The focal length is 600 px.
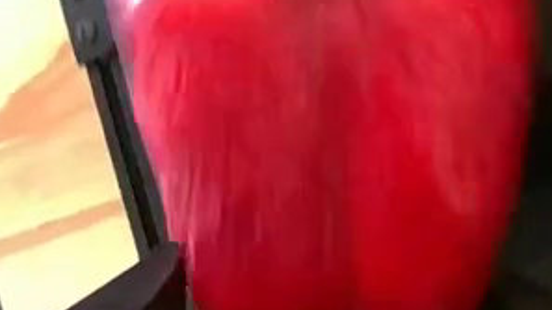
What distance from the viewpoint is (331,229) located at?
0.297 feet

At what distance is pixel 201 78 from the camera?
3.55 inches

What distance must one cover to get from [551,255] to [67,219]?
21.6 centimetres

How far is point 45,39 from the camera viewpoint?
0.960ft

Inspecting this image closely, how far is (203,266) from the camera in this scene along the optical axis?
3.68 inches

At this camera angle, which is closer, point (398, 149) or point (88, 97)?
point (398, 149)

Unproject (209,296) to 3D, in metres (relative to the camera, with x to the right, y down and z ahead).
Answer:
(-0.011, 0.022, 0.094)

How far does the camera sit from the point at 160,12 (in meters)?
0.091

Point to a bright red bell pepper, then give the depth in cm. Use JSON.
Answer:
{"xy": [329, 121], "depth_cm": 8.9}

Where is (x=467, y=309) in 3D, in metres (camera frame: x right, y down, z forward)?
(0.028, 0.023, 0.088)

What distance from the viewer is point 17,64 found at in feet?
0.994

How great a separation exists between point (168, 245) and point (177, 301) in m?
0.012

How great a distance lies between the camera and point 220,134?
0.091 meters

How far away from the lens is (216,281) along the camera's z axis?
9.3 cm

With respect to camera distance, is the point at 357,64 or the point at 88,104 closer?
the point at 357,64

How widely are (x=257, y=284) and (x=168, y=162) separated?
23mm

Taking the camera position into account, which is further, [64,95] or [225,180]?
[64,95]

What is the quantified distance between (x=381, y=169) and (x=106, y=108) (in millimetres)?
196
